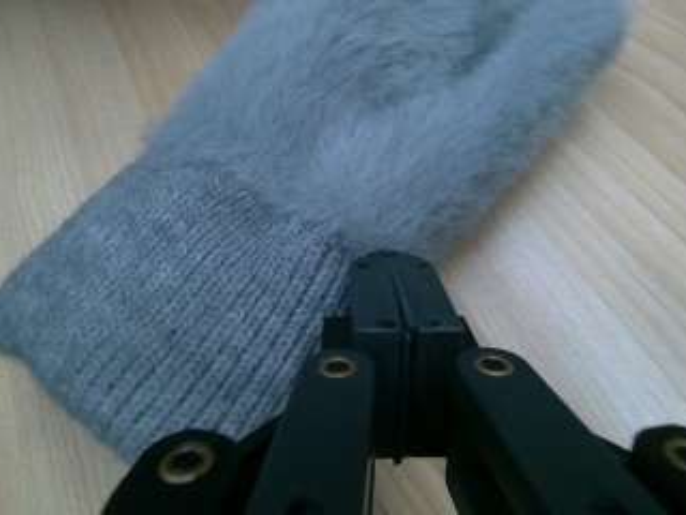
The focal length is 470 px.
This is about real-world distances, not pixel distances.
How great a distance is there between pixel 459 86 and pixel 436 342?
85 millimetres

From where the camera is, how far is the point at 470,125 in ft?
0.39

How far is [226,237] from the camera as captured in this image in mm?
110

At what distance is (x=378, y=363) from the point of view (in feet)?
0.25

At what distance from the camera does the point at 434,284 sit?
90 millimetres

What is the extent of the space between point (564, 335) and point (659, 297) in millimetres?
28

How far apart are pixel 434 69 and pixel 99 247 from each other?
10.4cm

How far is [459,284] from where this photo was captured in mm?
127

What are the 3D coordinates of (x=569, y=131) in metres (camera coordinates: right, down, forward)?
(0.071, -0.039, 0.144)

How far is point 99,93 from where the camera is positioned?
173 millimetres

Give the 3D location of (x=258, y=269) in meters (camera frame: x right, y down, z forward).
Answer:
(-0.019, 0.003, 0.104)

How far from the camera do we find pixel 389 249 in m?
0.11

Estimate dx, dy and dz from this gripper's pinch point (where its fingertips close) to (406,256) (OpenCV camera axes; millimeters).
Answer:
(4, -7, -7)

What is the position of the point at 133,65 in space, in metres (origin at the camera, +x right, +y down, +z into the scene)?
(-0.080, -0.073, 0.178)

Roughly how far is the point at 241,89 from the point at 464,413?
121mm

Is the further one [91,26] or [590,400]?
[91,26]

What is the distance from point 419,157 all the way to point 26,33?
18.1 cm

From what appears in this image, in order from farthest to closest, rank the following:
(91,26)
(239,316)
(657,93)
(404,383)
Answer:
(91,26), (657,93), (239,316), (404,383)

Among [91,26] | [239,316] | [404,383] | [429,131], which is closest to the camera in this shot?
[404,383]

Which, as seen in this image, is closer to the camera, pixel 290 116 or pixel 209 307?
pixel 209 307

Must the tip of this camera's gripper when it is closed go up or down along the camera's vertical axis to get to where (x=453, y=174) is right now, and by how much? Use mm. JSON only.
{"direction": "up", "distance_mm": 27}

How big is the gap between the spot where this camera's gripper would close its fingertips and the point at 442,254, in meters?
0.02

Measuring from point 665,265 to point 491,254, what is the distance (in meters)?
0.05

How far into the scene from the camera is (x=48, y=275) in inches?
4.29

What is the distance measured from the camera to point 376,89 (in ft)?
0.45

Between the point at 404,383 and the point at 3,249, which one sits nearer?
the point at 404,383

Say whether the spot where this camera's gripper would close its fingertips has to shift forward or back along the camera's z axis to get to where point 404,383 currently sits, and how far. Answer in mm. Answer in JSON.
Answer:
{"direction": "back", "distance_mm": 36}
